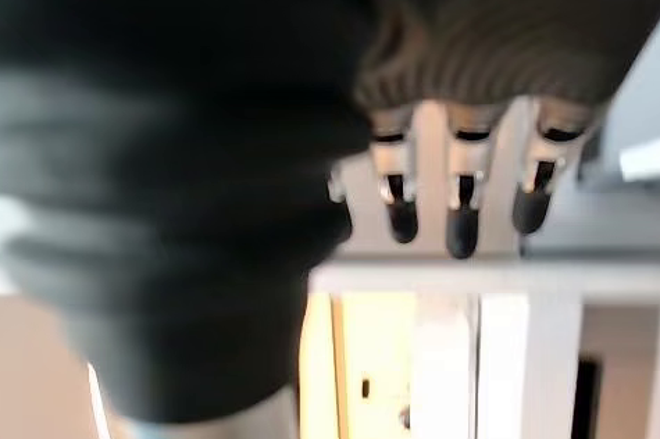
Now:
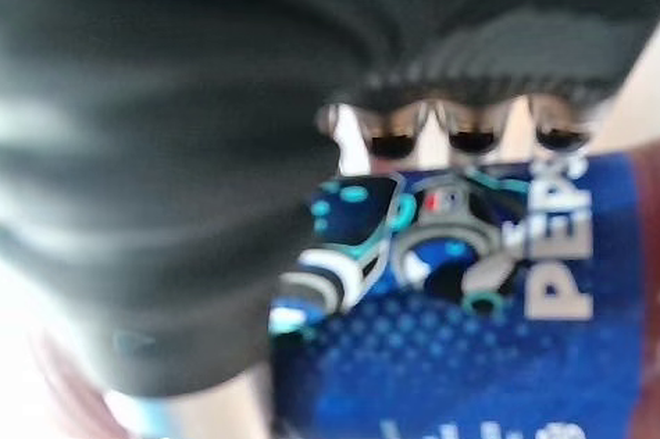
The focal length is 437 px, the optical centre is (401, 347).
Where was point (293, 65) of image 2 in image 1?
on the gripper
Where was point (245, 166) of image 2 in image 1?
on the gripper
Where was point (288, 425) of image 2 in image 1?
on the gripper
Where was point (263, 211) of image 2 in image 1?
on the gripper
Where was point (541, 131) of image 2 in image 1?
on the gripper
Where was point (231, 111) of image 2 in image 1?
on the gripper
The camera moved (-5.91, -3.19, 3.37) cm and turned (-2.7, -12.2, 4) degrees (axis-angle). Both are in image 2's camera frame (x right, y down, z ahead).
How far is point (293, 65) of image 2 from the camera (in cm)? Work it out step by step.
Same point in image 1: it moves with the camera, so can't triangulate
Estimated depth: about 4.6 cm
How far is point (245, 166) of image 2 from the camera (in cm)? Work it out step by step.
Same point in image 1: it moves with the camera, so can't triangulate
Estimated depth: about 4.6 cm
